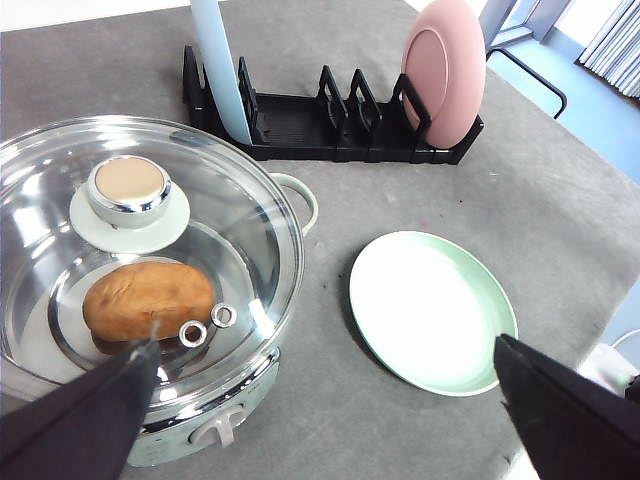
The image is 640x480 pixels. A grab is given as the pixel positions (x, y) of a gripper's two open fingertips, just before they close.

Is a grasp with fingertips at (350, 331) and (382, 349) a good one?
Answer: No

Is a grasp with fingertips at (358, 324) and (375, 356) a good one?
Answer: No

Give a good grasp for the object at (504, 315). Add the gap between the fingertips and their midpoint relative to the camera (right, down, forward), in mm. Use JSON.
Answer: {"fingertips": [[353, 348], [379, 332]], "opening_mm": 38, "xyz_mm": [36, 107, 478]}

